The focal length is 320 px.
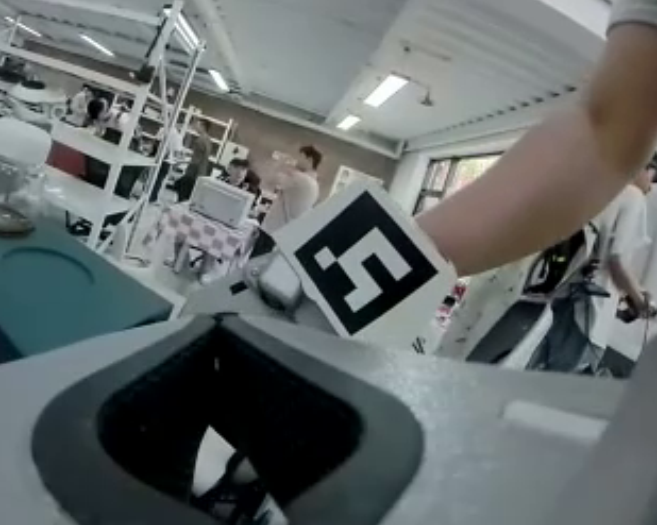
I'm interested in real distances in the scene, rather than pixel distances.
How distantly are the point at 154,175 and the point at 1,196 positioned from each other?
6.926ft

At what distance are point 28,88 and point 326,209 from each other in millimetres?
2455

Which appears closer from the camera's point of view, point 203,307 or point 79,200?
point 203,307

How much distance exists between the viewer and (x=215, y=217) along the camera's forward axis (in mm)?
2295

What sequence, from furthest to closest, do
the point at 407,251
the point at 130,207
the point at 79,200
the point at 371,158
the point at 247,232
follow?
the point at 371,158 → the point at 247,232 → the point at 130,207 → the point at 79,200 → the point at 407,251

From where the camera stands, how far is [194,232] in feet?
7.068

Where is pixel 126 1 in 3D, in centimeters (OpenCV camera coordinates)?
(-257.4, -351.5, 276.7)

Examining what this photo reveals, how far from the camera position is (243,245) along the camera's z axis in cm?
234.1

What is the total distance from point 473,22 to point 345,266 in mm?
3007

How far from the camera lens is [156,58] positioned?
1.291 metres

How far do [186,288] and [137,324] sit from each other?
286.8 cm

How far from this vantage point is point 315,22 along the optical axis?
2782 millimetres

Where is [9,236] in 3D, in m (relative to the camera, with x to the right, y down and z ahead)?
(-0.292, -0.002, 0.208)

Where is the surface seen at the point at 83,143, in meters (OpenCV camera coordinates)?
(-1.427, -0.648, 1.429)

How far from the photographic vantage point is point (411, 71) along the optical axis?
3389 millimetres

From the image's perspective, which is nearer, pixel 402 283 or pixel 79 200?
pixel 402 283

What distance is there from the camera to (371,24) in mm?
2630

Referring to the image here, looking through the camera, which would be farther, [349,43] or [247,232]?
[349,43]

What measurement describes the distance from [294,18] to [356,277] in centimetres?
365.6

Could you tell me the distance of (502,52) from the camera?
249.8 centimetres

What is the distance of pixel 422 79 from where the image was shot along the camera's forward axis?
351.9 centimetres

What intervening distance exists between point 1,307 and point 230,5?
3.874m

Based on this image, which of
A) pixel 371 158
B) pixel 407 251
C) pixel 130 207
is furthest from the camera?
pixel 371 158
